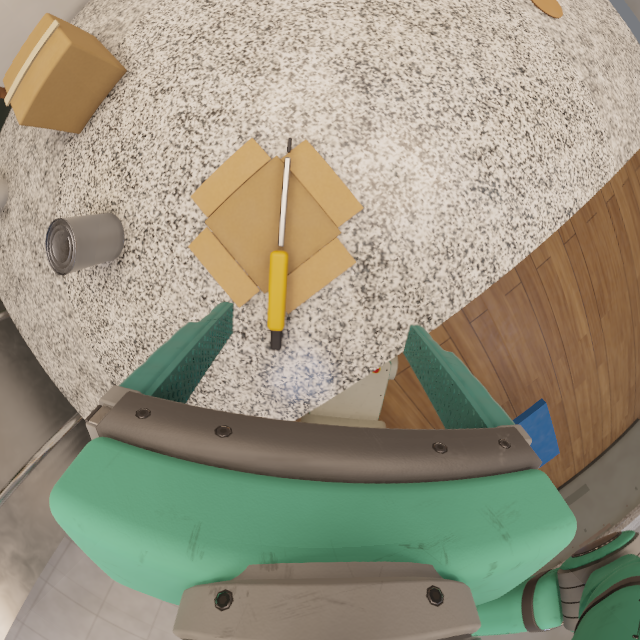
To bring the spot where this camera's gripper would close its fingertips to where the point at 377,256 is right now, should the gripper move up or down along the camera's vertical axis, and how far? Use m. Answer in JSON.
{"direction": "up", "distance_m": 0.106}

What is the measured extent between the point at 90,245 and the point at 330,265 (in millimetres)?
404

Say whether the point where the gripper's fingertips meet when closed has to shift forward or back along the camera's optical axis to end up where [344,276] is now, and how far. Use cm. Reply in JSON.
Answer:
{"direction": "forward", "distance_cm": 24.7}

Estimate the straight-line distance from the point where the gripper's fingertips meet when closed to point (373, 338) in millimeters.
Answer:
295

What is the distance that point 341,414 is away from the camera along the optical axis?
1.408 meters

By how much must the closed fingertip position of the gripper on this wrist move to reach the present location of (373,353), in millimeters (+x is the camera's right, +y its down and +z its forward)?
(92, 52, 290)

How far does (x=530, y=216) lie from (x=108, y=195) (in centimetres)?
78.1

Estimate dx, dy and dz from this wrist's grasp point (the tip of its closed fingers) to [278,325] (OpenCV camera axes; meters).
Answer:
(-0.067, 0.002, 0.251)

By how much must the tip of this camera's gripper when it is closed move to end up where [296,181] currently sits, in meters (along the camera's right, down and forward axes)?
(-0.036, -0.216, 0.196)

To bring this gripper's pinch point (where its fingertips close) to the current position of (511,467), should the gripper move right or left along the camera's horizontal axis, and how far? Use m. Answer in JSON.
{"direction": "right", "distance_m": 0.053}

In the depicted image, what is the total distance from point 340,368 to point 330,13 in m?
0.643

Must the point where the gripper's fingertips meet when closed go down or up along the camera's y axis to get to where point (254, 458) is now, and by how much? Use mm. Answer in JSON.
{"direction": "down", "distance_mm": 26}

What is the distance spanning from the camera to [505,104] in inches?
12.84

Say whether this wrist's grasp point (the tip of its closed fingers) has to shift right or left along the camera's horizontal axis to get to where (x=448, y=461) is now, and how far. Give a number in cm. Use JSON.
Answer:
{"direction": "right", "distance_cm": 3.3}

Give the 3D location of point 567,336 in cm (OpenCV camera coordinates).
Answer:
(161.4, 10.8, 140.7)

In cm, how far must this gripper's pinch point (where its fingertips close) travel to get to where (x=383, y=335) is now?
29.8

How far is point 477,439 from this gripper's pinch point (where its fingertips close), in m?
0.145

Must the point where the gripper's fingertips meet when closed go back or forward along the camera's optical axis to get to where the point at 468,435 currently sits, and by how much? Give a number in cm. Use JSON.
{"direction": "back", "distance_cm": 13.2}

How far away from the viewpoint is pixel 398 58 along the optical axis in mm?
320

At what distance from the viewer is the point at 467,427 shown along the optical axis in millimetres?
111
